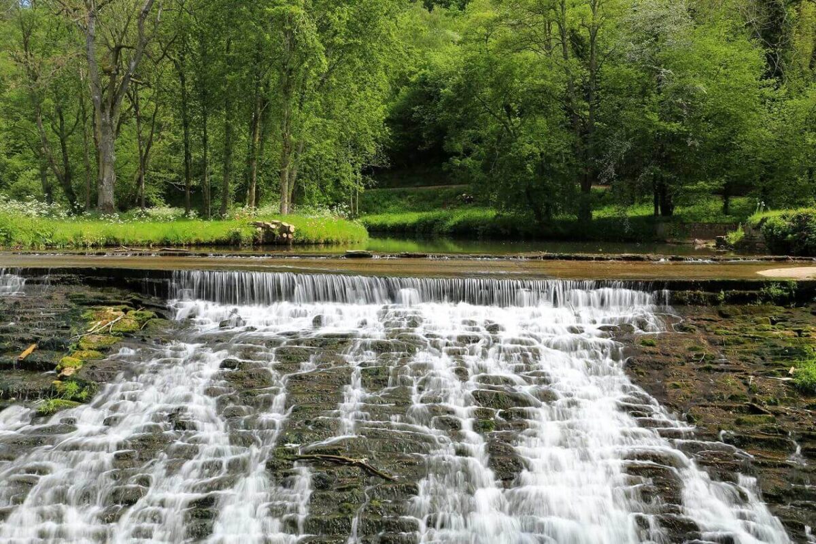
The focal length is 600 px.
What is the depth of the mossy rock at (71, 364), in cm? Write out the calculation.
Endpoints: (57, 364), (83, 362)
Actual size ≈ 36.1 cm
Size in the image = sqrt((83 - 57)^2 + (364 - 362)^2) = 26 px
Depth = focal length * actual size / size in the image = 600 * 36.1 / 26 = 833.1 cm
